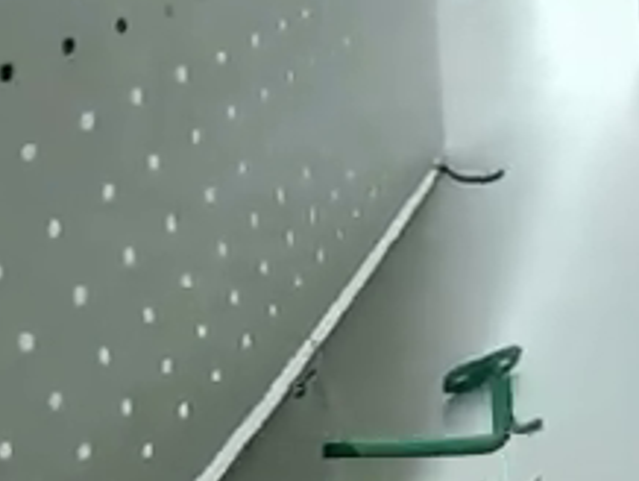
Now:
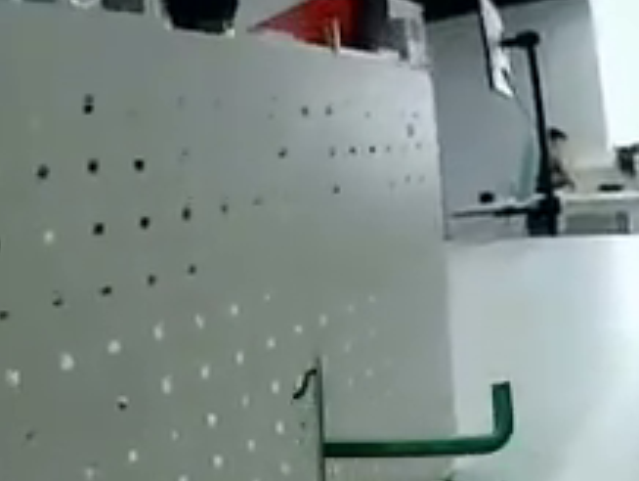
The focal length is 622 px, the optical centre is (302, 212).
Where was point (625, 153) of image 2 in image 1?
out of view
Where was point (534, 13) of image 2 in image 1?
out of view
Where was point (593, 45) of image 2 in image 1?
out of view
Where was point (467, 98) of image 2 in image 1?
out of view
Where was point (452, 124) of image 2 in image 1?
out of view
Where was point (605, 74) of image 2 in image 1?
out of view
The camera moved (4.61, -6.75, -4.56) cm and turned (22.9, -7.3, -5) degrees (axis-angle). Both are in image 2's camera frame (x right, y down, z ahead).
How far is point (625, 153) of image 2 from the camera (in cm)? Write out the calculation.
Match in image 1: out of view, so can't triangulate
Depth by eye: about 355.9 cm
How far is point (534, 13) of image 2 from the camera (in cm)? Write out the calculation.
Match in image 1: out of view, so can't triangulate
Depth by eye: about 526.8 cm
